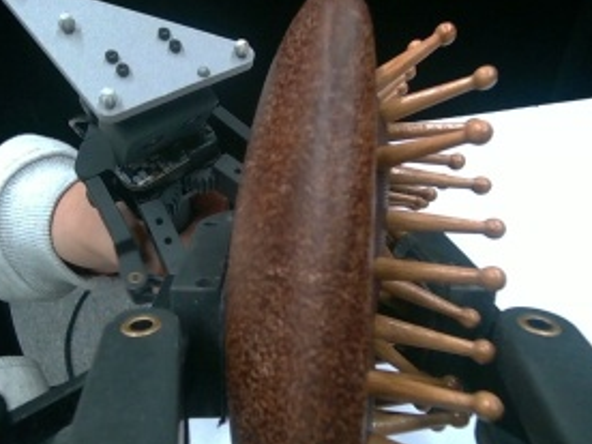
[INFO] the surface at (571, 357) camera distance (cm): 7
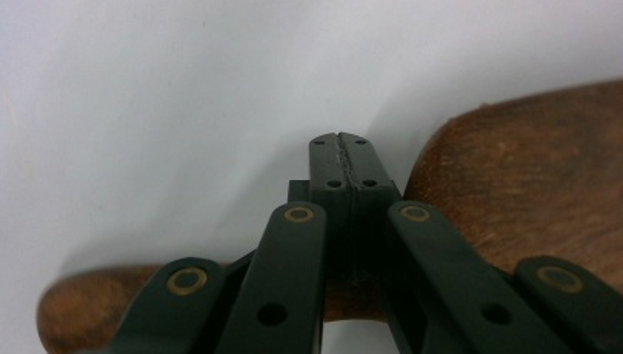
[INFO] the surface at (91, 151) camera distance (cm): 11
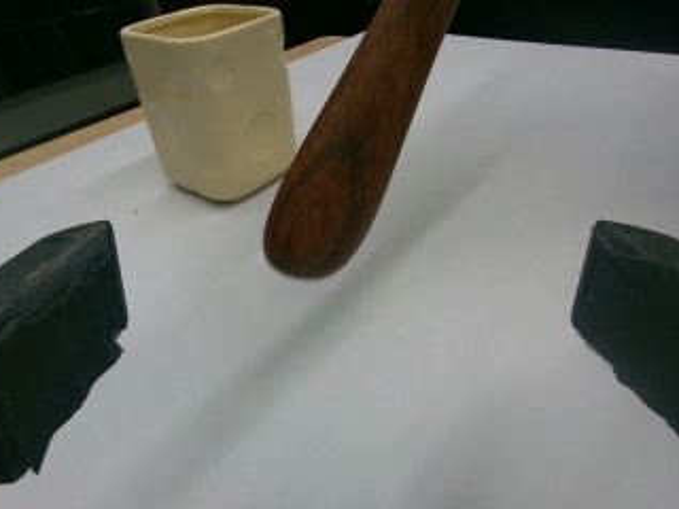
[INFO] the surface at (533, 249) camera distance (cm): 27
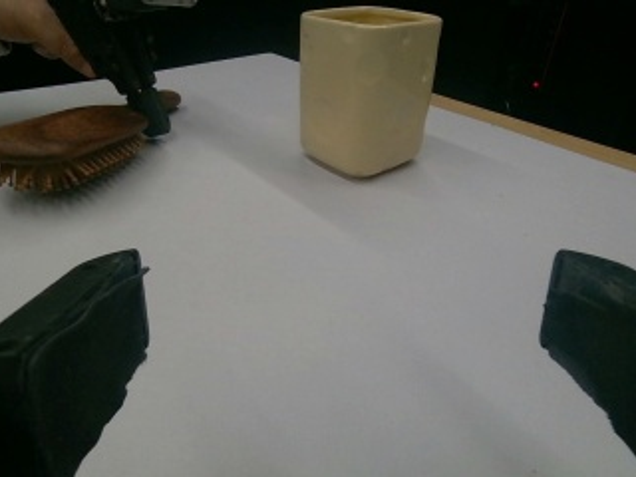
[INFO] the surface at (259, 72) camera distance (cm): 58
